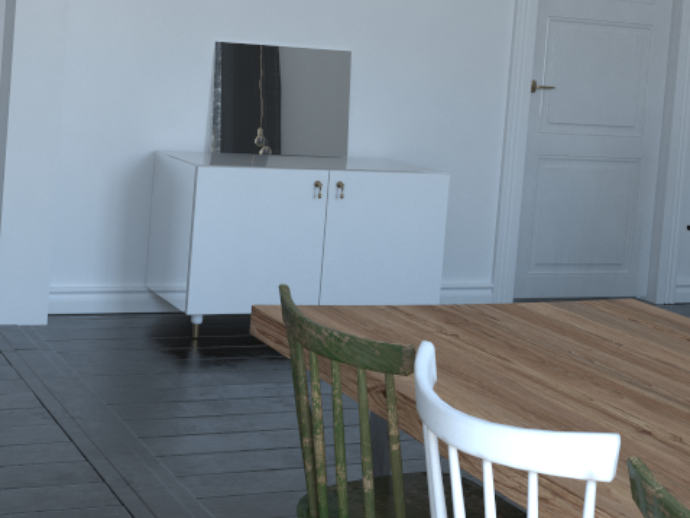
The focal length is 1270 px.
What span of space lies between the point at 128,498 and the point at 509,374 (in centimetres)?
154

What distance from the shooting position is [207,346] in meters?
5.28

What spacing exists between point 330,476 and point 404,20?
9.36ft

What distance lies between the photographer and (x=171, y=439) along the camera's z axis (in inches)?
161

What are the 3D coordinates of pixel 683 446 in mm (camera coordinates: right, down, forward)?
(516, 281, 2057)

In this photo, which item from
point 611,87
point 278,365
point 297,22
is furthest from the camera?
point 611,87

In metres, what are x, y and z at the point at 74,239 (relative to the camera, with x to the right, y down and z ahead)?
(-1.19, -0.08, 5.56)

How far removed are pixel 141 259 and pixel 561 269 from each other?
7.72 ft

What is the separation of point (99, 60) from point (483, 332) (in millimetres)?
3216

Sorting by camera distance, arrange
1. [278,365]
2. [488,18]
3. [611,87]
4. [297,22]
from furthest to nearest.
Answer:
[611,87], [488,18], [297,22], [278,365]

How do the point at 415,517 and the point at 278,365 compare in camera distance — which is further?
the point at 278,365

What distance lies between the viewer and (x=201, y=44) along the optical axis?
5655 millimetres

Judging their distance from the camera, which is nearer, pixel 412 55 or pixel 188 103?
pixel 188 103

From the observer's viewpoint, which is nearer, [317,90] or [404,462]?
[404,462]

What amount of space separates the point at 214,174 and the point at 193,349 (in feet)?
2.34

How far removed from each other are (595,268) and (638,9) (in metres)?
1.40

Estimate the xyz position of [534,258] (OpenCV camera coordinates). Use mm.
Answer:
(981, -14, 6784)

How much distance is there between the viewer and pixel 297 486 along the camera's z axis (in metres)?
3.79

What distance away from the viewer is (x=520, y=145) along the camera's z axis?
6.51 m

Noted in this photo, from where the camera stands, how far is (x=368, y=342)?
209 centimetres

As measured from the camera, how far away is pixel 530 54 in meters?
6.43

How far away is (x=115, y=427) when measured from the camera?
4.14 m

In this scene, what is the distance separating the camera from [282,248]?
5411 mm
